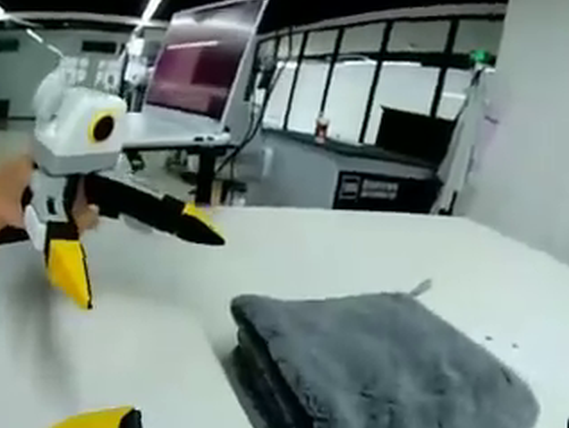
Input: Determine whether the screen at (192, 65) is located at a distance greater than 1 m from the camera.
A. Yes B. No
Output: B
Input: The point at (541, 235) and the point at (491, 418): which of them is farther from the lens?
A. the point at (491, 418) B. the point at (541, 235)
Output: B
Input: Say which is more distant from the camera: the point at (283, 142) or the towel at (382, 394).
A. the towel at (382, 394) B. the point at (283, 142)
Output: B
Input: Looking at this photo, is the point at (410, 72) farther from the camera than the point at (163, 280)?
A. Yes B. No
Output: A
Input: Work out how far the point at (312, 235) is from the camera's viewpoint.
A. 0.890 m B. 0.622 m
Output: B
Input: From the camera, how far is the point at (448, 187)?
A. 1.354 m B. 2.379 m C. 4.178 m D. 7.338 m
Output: B
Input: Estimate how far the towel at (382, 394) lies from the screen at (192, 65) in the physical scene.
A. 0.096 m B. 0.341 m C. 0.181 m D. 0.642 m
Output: D
